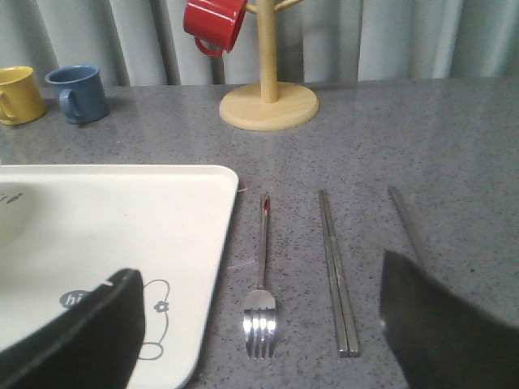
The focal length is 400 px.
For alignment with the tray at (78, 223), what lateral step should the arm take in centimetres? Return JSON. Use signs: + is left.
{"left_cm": 18.5}
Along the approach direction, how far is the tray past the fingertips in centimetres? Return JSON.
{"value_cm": 26.6}
